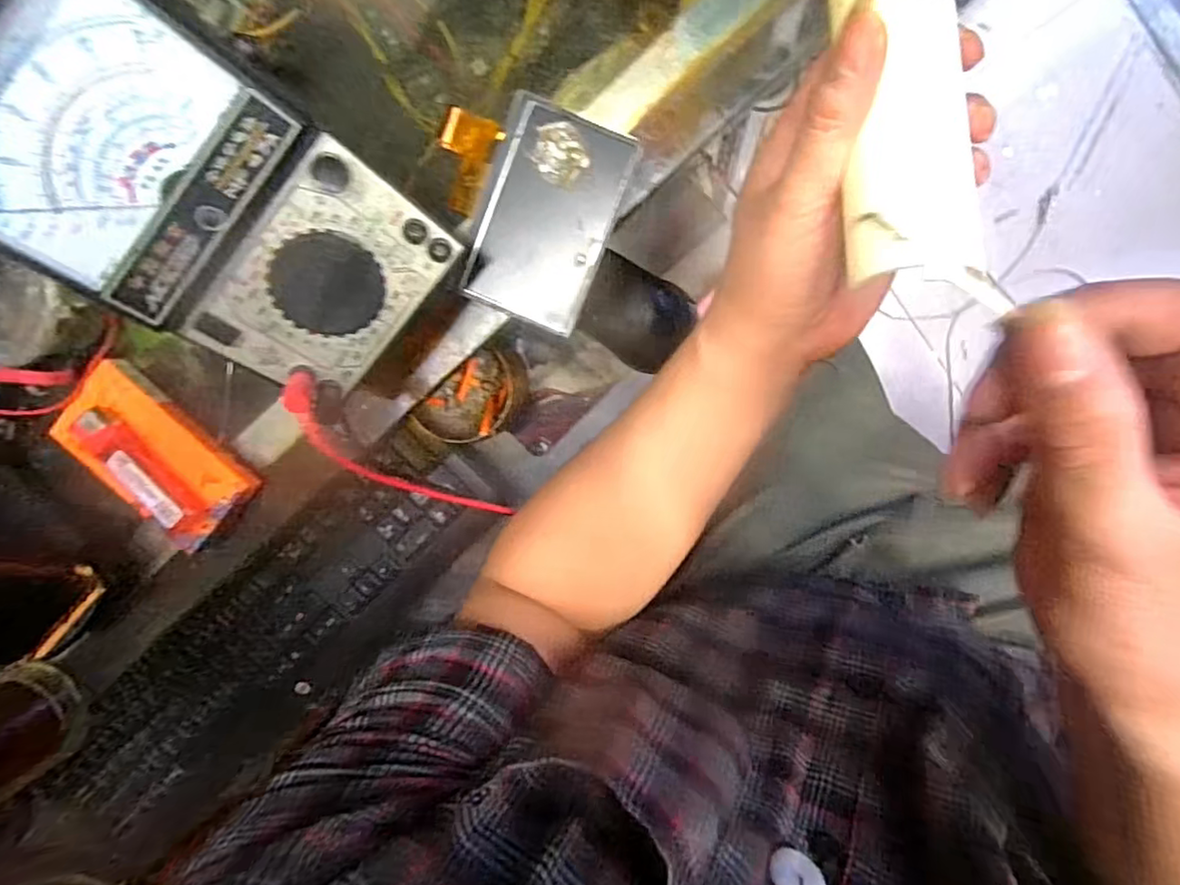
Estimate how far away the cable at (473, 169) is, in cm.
30.9
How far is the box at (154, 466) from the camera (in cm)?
32.3
